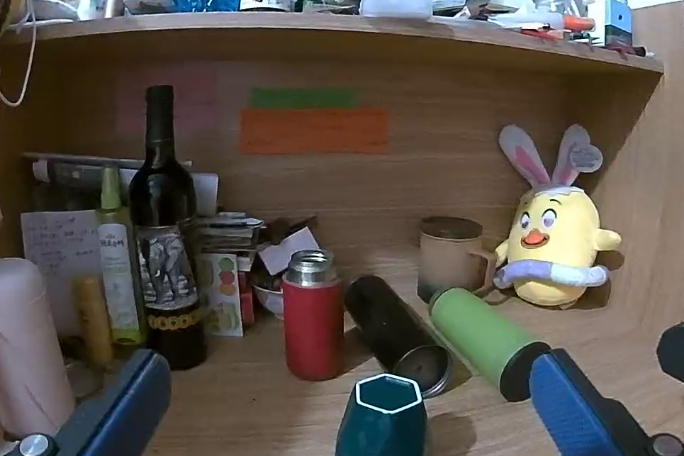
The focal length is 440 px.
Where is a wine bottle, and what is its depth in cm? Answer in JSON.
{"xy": [164, 240], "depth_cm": 39.4}
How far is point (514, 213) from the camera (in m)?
0.69
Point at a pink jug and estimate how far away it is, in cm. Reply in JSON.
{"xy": [12, 346], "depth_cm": 25.2}
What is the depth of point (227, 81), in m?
0.55
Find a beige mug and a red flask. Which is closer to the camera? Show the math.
Beige mug: at (451, 257), depth ≈ 58.2 cm
Red flask: at (313, 315), depth ≈ 41.0 cm
Depths: 41.0 < 58.2
Closer to the camera: red flask
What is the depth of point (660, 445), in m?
0.06
